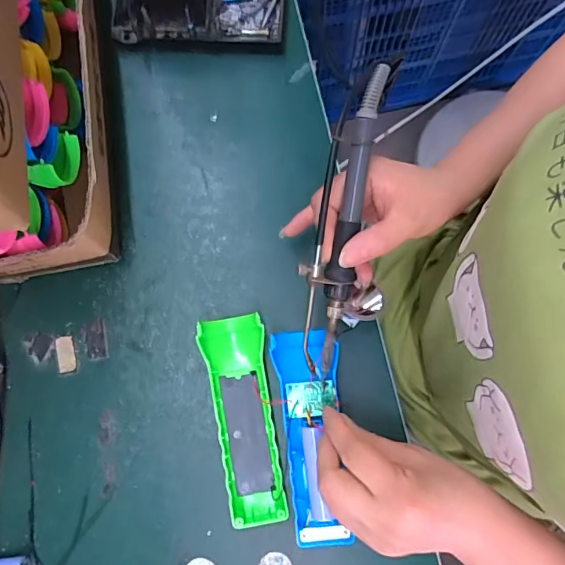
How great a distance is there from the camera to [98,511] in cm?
34.6

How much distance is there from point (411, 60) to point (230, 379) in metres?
0.973

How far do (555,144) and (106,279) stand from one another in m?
0.329

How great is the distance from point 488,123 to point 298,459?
281mm

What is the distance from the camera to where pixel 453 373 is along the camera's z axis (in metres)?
0.306

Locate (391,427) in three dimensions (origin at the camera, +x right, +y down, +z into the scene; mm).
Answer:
(84, 114, 356)

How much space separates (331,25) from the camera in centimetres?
87.4

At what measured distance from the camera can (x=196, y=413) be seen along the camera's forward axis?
14.29 inches

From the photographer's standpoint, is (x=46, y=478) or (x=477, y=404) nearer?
(x=477, y=404)

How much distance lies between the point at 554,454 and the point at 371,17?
0.888 m

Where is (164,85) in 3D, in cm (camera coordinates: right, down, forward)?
(-11.1, -18.4, 41.9)

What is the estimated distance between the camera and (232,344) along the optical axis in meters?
0.364

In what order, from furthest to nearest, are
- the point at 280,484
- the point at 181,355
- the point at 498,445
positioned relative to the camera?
the point at 181,355 > the point at 280,484 > the point at 498,445

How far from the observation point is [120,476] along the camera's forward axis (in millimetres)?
350

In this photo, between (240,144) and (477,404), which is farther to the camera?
(240,144)

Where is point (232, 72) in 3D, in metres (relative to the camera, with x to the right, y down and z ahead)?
(-0.048, -0.197, 0.424)

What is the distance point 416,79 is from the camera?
1130mm

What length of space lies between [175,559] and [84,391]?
0.150 meters

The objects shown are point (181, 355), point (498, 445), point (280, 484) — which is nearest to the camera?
point (498, 445)

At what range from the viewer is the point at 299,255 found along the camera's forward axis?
1.278 feet

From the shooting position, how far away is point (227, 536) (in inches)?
13.64

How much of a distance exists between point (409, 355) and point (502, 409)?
189mm
